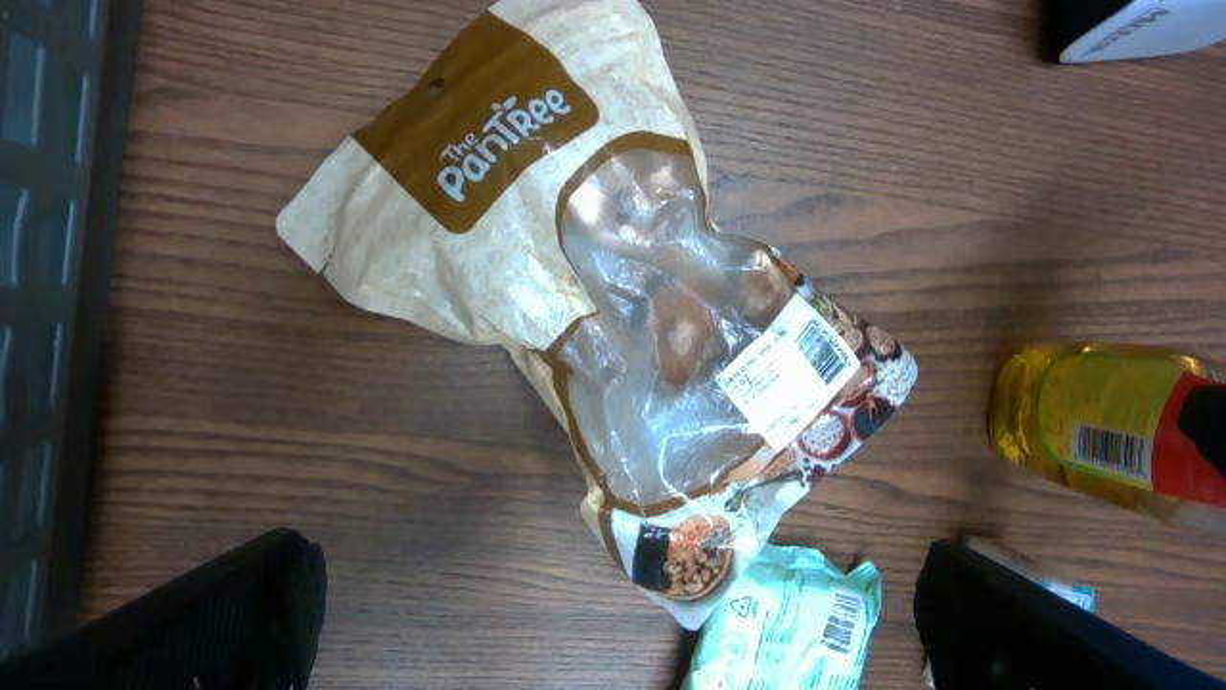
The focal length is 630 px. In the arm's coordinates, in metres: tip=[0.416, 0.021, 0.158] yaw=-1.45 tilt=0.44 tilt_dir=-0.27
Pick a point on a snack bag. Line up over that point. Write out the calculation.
Snack bag: pixel (495, 219)
Where the gripper would land: (542, 406)
Gap right in the image ≈ -0.019 m
Gap up in the image ≈ 0.068 m
Image right, in the arm's axes = (cos(yaw), sin(yaw)) = (cos(-1.45), sin(-1.45)) = (0.121, -0.993)
Image up, in the arm's axes = (-sin(yaw), cos(yaw)) = (0.993, 0.121)
Move = gap right · image right + gap up · image up = -0.019 · (0.121, -0.993) + 0.068 · (0.993, 0.121) = (0.065, 0.027) m
Goal = tip + move = (0.416, 0.021) + (0.065, 0.027) = (0.481, 0.048) m
Length of the move = √(0.065² + 0.027²) = 0.070 m
Lined up already (within 0.02 m)? 0.070 ≥ 0.02, so no
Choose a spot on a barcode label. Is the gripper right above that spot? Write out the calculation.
Barcode label: pixel (1108, 449)
Where the gripper would land: (542, 406)
Gap right in the image ≈ 0.198 m
Gap up in the image ≈ -0.008 m
Image right, in the arm's axes = (cos(yaw), sin(yaw)) = (cos(-1.45), sin(-1.45)) = (0.121, -0.993)
Image up, in the arm's axes = (-sin(yaw), cos(yaw)) = (0.993, 0.121)
Move = gap right · image right + gap up · image up = 0.198 · (0.121, -0.993) + (-0.008) · (0.993, 0.121) = (0.016, -0.198) m
Goal = tip + move = (0.416, 0.021) + (0.016, -0.198) = (0.432, -0.177) m
Length of the move = √(0.016² + (-0.198)²) = 0.199 m
Lined up (within 0.02 m)? 0.199 ≥ 0.02, so no
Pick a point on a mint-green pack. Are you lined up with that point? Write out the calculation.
Mint-green pack: pixel (794, 620)
Where the gripper would land: (542, 406)
Gap right in the image ≈ 0.103 m
Gap up in the image ≈ -0.088 m
Image right, in the arm's axes = (cos(yaw), sin(yaw)) = (cos(-1.45), sin(-1.45)) = (0.121, -0.993)
Image up, in the arm's axes = (-sin(yaw), cos(yaw)) = (0.993, 0.121)
Move = gap right · image right + gap up · image up = 0.103 · (0.121, -0.993) + (-0.088) · (0.993, 0.121) = (-0.075, -0.113) m
Goal = tip + move = (0.416, 0.021) + (-0.075, -0.113) = (0.341, -0.092) m
Length of the move = √((-0.075)² + (-0.113)²) = 0.136 m
Lined up (within 0.02 m)? 0.136 ≥ 0.02, so no
